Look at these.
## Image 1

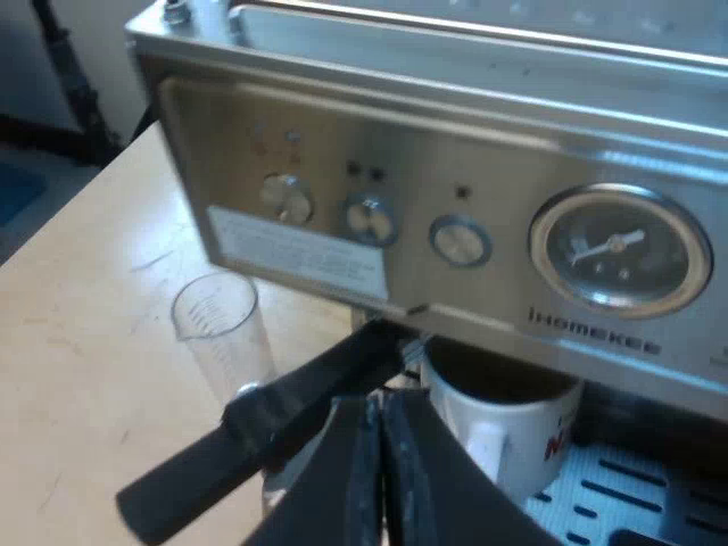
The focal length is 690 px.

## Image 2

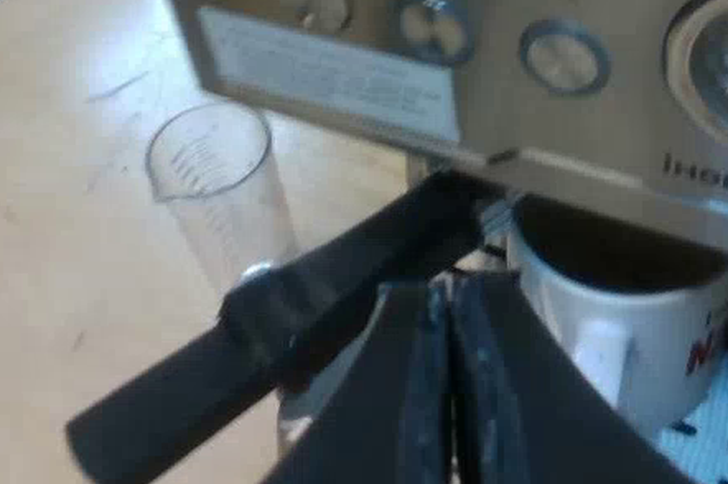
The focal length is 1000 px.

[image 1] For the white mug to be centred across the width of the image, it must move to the left.
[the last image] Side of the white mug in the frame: right.
